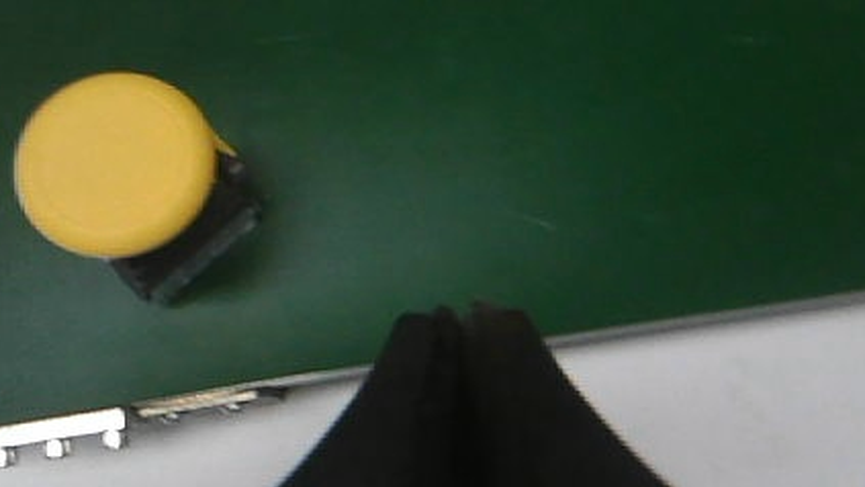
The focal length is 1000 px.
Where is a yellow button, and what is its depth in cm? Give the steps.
Pixel: (115, 168)
Opposite edges: (29, 122), (201, 208)
Size in the image = sqrt((201 - 29)^2 + (208 - 122)^2) = 192 px
True size: about 4.3 cm
Depth = focal length * true size / size in the image = 1000 * 4.3 / 192 = 22.4 cm
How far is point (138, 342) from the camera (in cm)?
26.3
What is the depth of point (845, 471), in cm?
33.9
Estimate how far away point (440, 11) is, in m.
0.294
